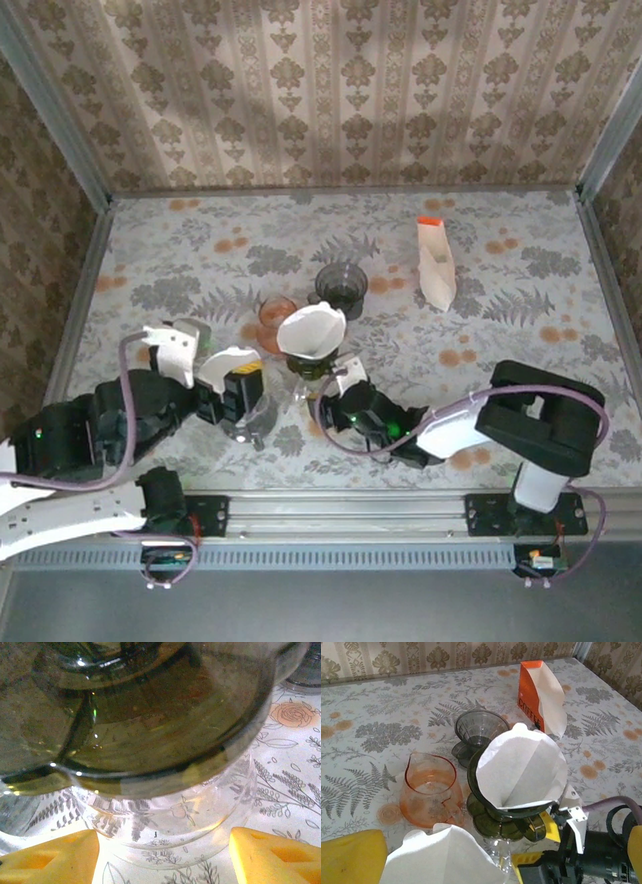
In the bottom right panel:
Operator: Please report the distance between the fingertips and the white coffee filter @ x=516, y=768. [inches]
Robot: ~8.2 inches.
